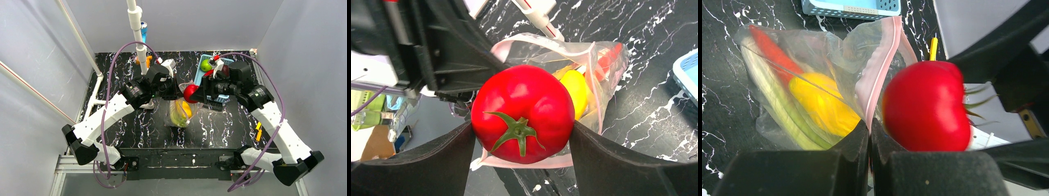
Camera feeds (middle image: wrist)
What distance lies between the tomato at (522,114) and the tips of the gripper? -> 3 cm
